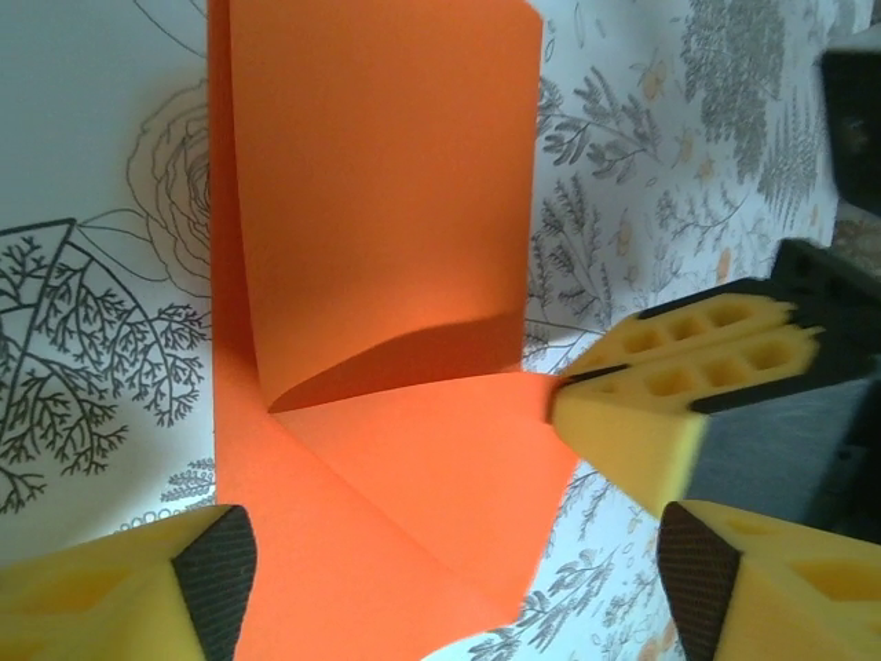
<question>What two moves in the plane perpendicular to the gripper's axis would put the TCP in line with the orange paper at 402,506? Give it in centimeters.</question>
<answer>It's 1.4 centimeters left and 3.6 centimeters down in the gripper's frame.</answer>
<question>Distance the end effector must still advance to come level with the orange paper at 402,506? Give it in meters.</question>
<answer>0.043 meters ahead.</answer>
